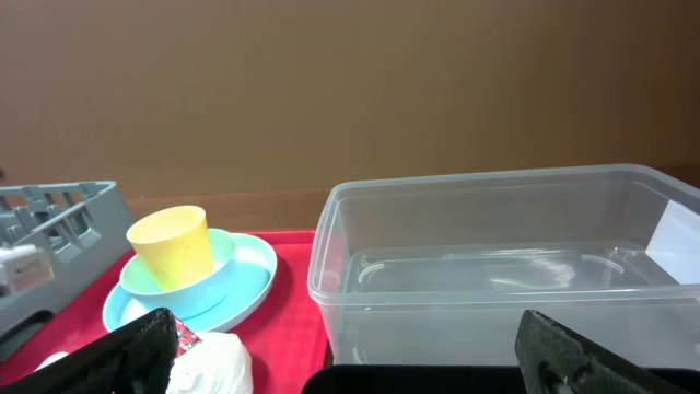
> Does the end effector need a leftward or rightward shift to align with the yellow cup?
left
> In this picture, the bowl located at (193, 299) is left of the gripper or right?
left
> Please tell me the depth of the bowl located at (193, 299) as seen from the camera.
~13.4 inches
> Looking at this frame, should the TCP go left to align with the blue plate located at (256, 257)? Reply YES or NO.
YES
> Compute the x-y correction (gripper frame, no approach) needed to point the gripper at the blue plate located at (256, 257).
4.3 inches left and 6.8 inches down
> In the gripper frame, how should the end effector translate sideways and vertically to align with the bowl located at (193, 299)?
5.9 inches left and 6.3 inches down
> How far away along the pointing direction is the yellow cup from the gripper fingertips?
~9.1 inches
